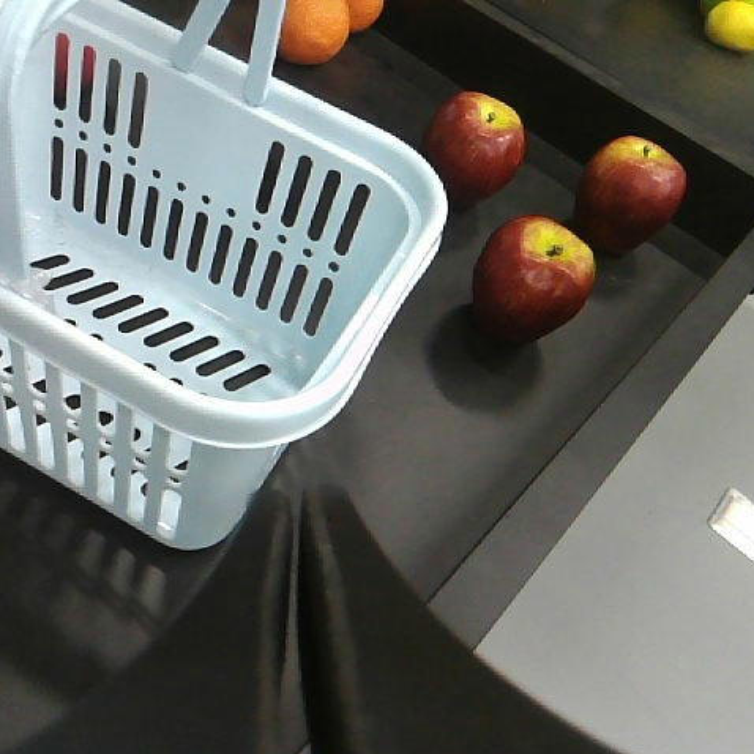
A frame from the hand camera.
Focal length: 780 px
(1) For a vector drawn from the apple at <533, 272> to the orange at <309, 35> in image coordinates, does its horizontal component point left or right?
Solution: Left
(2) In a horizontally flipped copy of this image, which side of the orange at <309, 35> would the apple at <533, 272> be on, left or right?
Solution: Left
